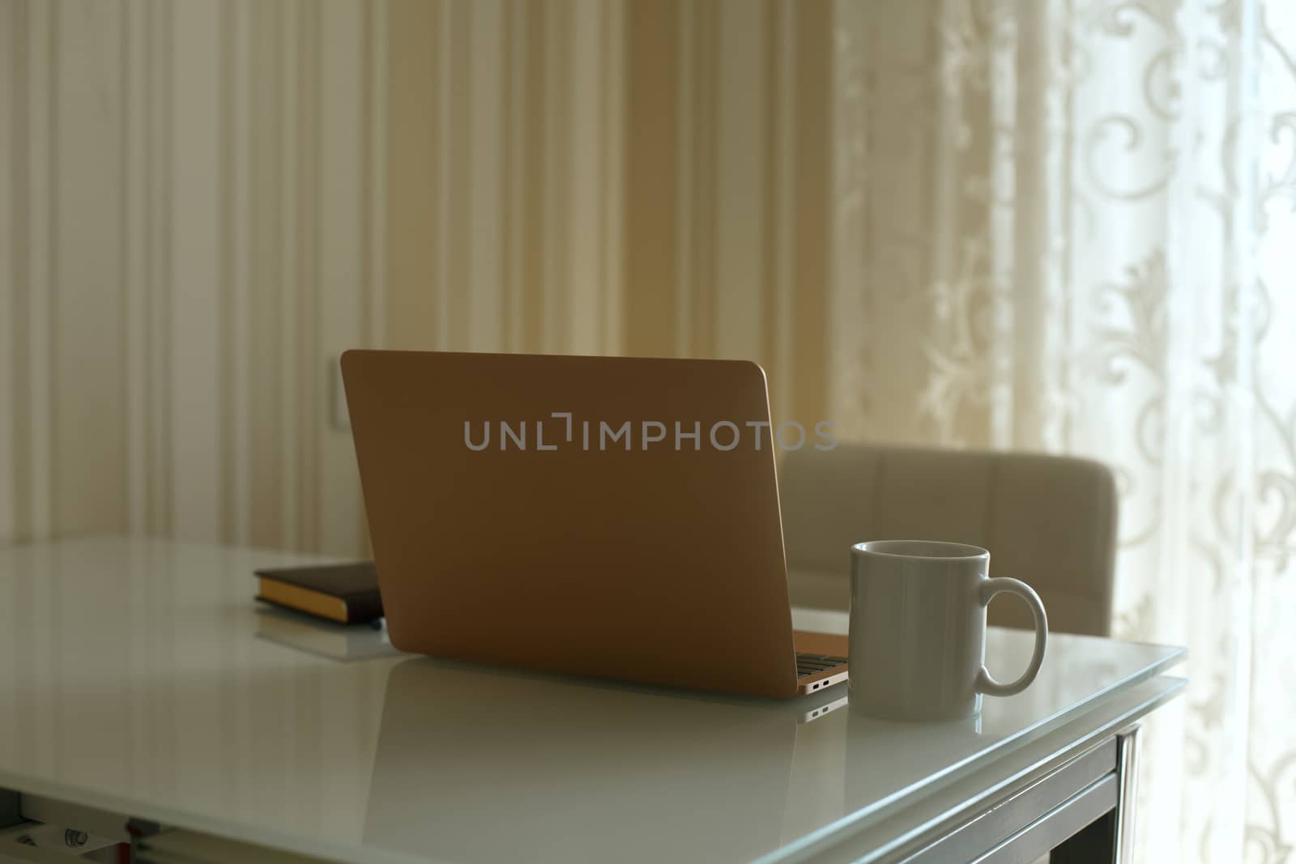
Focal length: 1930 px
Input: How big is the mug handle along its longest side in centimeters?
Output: 7 centimetres.
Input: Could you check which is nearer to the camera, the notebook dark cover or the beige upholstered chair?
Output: The notebook dark cover.
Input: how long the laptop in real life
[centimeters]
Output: 33 centimetres.
